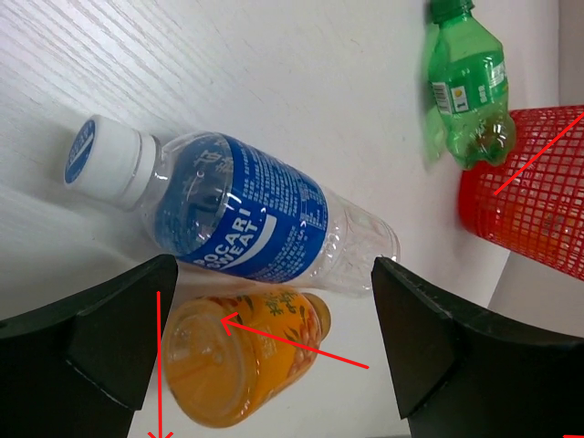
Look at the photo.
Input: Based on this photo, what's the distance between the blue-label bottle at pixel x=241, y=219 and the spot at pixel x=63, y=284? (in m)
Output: 0.092 m
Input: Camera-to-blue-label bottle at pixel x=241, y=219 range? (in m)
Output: 0.138 m
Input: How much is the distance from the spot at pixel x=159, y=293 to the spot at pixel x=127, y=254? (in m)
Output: 0.058 m
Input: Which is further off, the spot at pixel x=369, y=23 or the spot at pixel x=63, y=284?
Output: the spot at pixel x=369, y=23
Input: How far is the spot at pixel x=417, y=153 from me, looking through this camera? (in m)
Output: 0.359 m
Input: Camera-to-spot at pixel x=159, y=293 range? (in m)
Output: 0.132 m
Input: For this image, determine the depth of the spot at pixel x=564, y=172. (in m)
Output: 0.387 m
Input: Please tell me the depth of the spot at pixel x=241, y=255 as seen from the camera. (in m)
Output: 0.148 m
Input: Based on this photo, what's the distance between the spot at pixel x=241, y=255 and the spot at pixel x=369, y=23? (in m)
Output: 0.206 m
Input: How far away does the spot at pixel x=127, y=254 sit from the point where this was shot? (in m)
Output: 0.178 m
